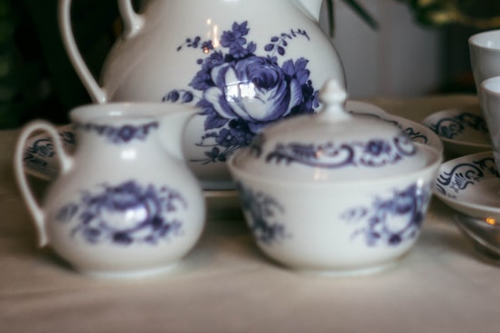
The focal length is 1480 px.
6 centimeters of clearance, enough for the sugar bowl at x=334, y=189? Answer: No.
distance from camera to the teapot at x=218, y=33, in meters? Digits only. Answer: 0.879
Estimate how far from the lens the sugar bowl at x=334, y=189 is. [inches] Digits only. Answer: 29.7
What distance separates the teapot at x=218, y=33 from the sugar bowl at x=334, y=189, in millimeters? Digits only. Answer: 165
